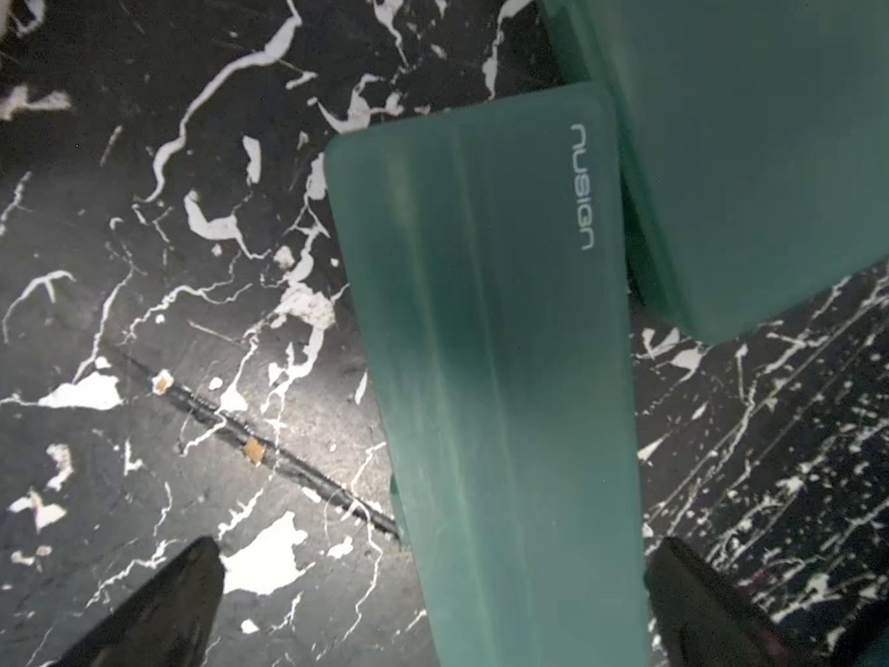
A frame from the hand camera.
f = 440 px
Query: How would you describe where the green case at (473, 197) is, relative to the fingers, on all three gripper axes? (Unit: millimeters)
Result: 8 mm right, then 65 mm up, then 37 mm forward
